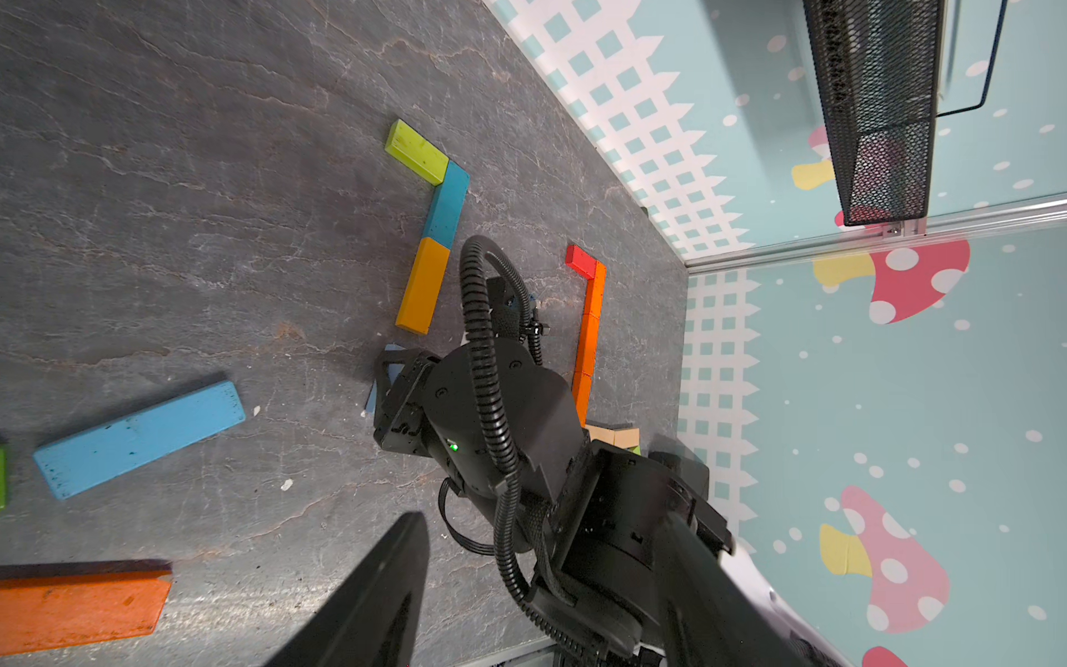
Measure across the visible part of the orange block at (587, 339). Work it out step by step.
Physical size: about 8.8 cm
Edges: (584, 373), (590, 315)
Apparent size = sqrt((590 - 584)^2 + (373 - 315)^2) = 58 px
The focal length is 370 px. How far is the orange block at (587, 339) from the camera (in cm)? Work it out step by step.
Distance = focal length * physical size / apparent size = 370 * 8.8 / 58 = 56.1 cm
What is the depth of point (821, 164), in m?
0.658
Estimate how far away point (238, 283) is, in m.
0.275
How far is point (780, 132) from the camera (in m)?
0.617
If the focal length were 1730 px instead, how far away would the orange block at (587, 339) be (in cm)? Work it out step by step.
Distance = focal length * physical size / apparent size = 1730 * 8.8 / 58 = 262.5 cm
